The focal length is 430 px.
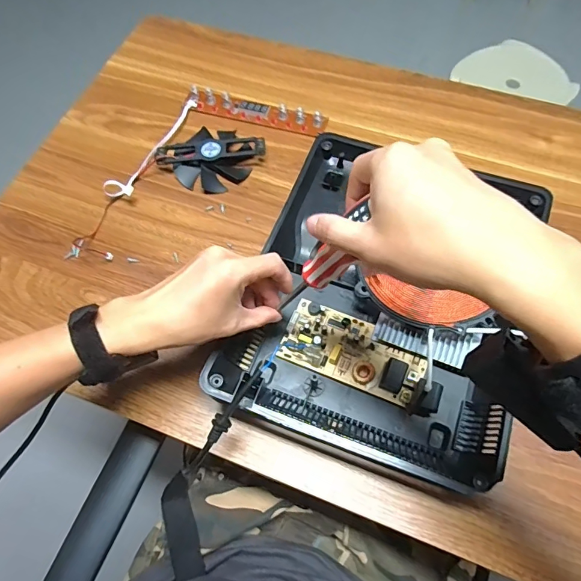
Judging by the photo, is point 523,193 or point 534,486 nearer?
point 534,486

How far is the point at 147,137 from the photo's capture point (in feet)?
2.074

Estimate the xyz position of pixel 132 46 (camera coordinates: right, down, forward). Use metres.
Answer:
(-0.248, -0.378, 0.698)

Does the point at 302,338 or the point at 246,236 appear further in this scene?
the point at 246,236

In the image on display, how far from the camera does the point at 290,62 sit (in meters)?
0.699

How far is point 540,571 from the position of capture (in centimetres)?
36.4

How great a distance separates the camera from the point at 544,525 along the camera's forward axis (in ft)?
1.266

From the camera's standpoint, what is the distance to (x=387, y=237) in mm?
239

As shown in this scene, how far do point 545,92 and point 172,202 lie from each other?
982 millimetres

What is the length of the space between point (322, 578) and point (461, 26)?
8.466 feet

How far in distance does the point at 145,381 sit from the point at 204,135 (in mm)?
345

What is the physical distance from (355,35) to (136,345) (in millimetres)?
2541

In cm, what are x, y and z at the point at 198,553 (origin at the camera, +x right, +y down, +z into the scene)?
(-10.1, 28.9, 45.1)

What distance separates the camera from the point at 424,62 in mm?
2356

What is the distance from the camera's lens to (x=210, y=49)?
705 mm

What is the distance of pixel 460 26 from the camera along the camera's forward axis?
7.447ft

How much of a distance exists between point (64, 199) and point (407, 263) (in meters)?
0.517

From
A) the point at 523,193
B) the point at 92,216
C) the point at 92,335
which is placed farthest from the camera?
the point at 92,216

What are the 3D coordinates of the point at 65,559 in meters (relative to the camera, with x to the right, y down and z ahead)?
(-0.249, 0.297, 0.453)

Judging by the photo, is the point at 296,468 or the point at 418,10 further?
the point at 418,10

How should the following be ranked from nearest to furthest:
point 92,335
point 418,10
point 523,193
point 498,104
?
point 92,335
point 523,193
point 498,104
point 418,10

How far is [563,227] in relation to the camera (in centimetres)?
54.8

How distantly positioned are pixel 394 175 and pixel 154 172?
1.387 feet
